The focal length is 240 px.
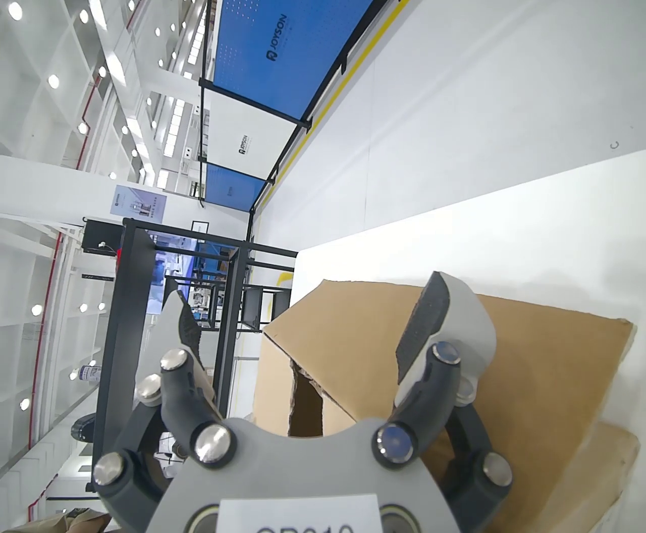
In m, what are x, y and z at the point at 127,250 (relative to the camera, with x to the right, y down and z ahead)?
(-0.551, -0.040, 0.693)

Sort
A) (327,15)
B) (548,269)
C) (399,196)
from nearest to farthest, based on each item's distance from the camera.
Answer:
(548,269), (399,196), (327,15)

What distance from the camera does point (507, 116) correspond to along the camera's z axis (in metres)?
0.829

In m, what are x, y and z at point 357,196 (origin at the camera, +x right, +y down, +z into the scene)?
(0.267, -0.461, 1.684)

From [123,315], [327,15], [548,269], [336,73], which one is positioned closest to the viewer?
[548,269]

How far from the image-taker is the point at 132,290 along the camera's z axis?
769 millimetres

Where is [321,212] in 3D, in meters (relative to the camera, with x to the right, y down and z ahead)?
(0.025, -0.448, 2.169)

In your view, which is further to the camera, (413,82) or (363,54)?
(363,54)

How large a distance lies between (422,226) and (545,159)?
750 millimetres

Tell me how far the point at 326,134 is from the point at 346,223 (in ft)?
3.697

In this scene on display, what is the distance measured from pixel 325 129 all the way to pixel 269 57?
776 millimetres

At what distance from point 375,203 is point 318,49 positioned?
61.73 inches

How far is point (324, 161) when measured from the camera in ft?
7.386

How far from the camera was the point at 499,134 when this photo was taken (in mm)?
849

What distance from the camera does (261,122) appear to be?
9.148 ft

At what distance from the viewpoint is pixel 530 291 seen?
0.192 metres

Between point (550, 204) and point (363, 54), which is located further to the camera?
point (363, 54)

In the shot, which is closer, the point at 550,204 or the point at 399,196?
the point at 550,204

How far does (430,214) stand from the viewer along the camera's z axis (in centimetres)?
30.3

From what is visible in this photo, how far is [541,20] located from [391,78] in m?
0.909

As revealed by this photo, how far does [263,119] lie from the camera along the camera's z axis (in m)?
2.748

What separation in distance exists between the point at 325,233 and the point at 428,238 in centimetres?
173.0

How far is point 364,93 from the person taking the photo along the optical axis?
1797 millimetres
